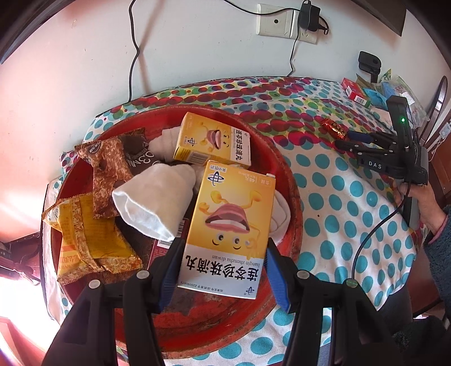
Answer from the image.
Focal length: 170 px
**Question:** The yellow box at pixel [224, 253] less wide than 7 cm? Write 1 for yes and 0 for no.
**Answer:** 1

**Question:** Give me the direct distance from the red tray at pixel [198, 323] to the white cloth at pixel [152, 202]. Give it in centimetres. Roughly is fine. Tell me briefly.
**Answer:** roughly 13 cm

